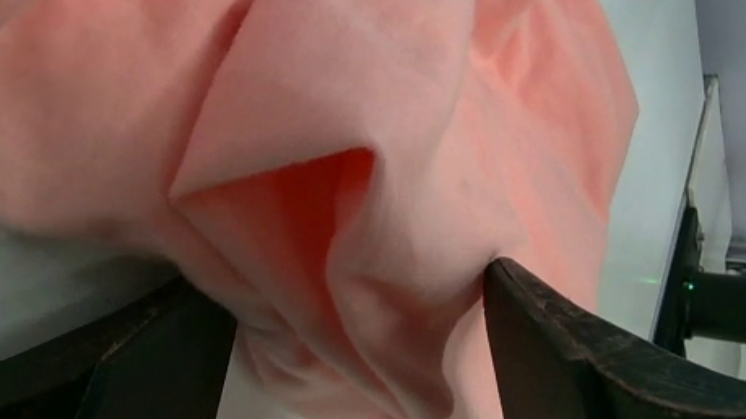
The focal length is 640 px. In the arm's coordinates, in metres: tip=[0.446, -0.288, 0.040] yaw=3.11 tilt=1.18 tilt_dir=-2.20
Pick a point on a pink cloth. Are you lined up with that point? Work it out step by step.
Pink cloth: at (153, 31)
Where the gripper would land if lowered vertically: (351, 263)
Gap right in the image ≈ -0.054 m
Gap up in the image ≈ 0.044 m
Image right, in the arm's axes = (cos(yaw), sin(yaw)) = (cos(3.11), sin(3.11)) = (-1.000, 0.032)
Image up, in the arm's axes = (-sin(yaw), cos(yaw)) = (-0.032, -1.000)
Move = gap right × image right + gap up × image up = -0.054 × (-1.000, 0.032) + 0.044 × (-0.032, -1.000) = (0.053, -0.046) m
New position = tip + move = (0.446, -0.288) + (0.053, -0.046) = (0.499, -0.334) m
Length of the move = √(0.053² + (-0.046)²) = 0.070 m
Lined up (within 0.02 m)? 0.070 ≥ 0.02, so no
